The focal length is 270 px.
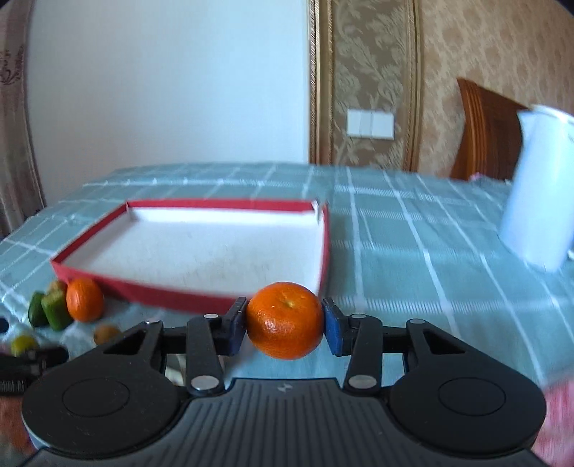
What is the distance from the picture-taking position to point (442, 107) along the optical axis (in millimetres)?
845

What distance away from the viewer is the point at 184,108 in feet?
2.689

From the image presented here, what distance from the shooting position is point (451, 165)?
3.154ft

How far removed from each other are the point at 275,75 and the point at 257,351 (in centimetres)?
88.4

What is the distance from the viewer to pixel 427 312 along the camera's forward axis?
22.1 cm

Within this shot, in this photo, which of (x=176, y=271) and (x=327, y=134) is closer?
(x=176, y=271)

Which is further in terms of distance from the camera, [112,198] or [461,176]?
[461,176]

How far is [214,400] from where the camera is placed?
1.94 inches

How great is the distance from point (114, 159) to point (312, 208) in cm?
91.8

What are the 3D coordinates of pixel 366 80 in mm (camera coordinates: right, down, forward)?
(270, -525, 746)

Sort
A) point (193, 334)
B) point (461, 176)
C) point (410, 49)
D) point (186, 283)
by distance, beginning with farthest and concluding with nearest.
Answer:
point (461, 176), point (410, 49), point (186, 283), point (193, 334)

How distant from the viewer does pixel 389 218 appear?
1.289 ft

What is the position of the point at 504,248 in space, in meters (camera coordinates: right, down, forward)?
(0.338, 0.013, 0.310)

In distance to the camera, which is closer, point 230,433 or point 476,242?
point 230,433

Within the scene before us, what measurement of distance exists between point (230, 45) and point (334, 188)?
2.171 feet

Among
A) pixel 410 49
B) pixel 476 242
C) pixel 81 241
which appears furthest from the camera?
pixel 410 49

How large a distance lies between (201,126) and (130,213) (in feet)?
1.931

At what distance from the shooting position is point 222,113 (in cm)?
84.3

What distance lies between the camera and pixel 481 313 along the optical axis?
0.689 ft

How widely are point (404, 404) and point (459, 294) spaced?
251 mm

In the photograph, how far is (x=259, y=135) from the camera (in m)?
0.892

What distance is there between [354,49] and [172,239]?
2.648ft

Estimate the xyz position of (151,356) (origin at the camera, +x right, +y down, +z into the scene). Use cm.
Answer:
(-3.8, 3.3, 6.4)
